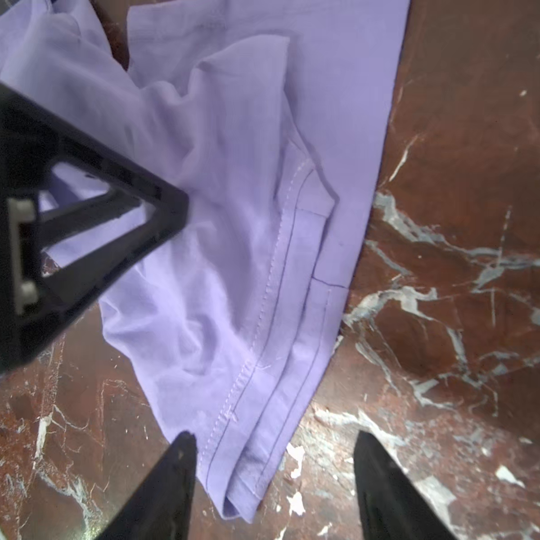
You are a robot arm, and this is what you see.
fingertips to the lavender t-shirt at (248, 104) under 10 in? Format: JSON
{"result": true}

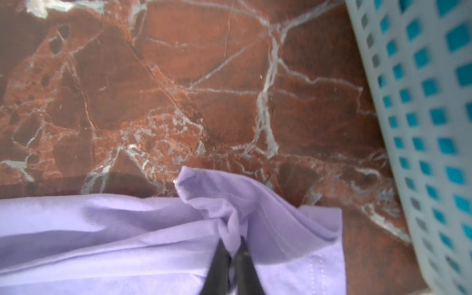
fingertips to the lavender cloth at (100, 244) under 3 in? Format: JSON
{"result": false}

